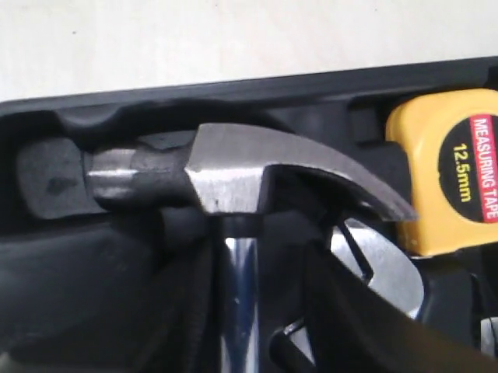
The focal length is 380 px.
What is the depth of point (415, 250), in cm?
14.7
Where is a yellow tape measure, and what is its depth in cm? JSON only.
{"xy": [447, 171], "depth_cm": 14.5}
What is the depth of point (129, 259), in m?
0.122
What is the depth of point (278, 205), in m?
0.141
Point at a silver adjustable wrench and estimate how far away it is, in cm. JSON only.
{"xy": [381, 271], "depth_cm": 13.7}
